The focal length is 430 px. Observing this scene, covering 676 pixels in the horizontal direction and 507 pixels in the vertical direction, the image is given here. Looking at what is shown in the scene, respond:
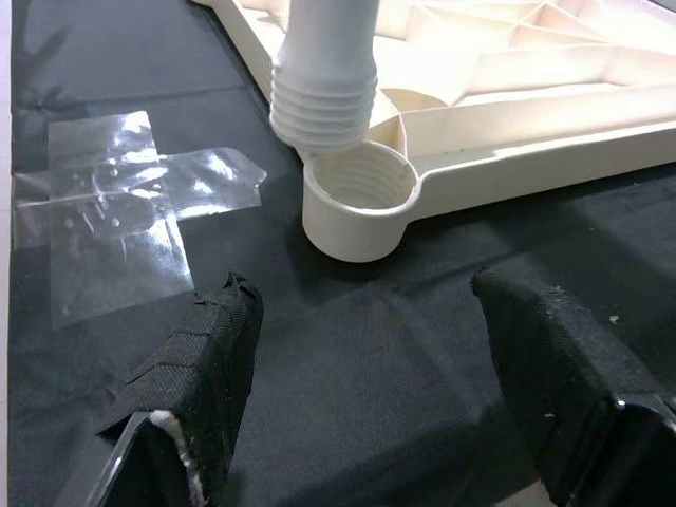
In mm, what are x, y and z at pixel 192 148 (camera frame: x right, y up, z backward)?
(-90, 64, -260)

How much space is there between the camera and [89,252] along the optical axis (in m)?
0.197

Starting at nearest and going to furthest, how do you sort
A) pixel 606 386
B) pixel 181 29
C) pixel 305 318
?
pixel 606 386 → pixel 305 318 → pixel 181 29

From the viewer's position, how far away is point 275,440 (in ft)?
0.511

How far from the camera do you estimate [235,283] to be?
9.6 centimetres

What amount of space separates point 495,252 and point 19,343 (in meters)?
0.221

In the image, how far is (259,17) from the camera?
0.396 m

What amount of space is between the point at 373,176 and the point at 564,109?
154mm

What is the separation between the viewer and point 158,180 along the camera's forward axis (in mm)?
237

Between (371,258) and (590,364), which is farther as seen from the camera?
(371,258)

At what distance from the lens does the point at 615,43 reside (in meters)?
0.381

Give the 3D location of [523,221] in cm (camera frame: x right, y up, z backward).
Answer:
(10.7, 1.9, -25.2)

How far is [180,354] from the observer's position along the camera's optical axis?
0.069 metres

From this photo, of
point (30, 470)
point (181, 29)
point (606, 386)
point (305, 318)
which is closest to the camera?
point (606, 386)

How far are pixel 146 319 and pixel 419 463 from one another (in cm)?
12.3

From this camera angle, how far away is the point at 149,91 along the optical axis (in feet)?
0.983

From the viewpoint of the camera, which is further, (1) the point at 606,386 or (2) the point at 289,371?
(2) the point at 289,371

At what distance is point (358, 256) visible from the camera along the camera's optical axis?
207mm

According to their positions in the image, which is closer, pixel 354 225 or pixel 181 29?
pixel 354 225

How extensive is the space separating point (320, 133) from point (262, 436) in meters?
0.128

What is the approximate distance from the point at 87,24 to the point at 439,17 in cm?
29.8

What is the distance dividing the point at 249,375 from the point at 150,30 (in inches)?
14.94

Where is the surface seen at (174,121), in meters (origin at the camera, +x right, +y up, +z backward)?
(-0.107, 0.085, -0.277)
